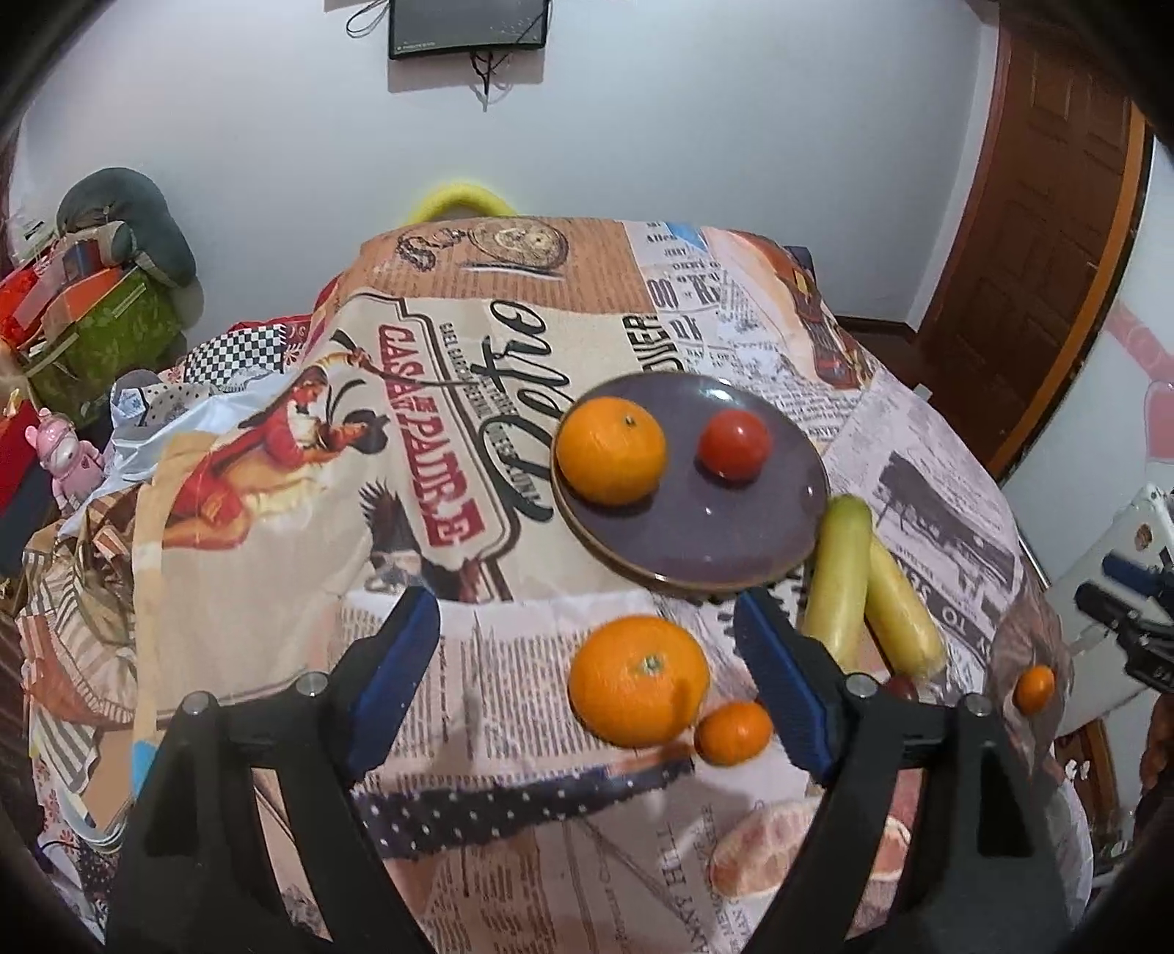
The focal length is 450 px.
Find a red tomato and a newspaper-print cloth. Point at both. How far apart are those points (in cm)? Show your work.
Red tomato: at (734, 445), depth ≈ 28.1 cm
Newspaper-print cloth: at (470, 456), depth ≈ 30.7 cm
Gap in the image plane ≈ 17.6 cm
Depth gap = 30.7 - 28.1 = 2.6 cm
Total distance = √(gap in the image plane² + depth gap²) = √(17.6² + 2.6²) = 17.8 cm
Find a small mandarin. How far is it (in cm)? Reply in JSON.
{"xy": [734, 731], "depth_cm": 17.0}
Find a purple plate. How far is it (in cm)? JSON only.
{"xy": [734, 529], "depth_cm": 27.9}
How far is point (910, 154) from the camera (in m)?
1.11
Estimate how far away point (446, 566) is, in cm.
24.7
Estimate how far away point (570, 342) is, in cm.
43.6
